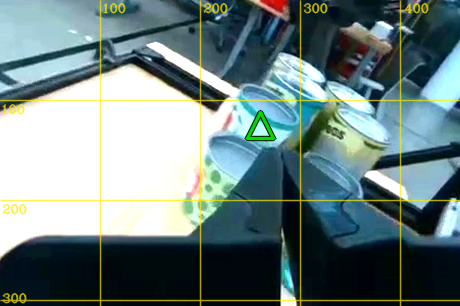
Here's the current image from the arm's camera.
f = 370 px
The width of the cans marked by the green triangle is 59 mm.
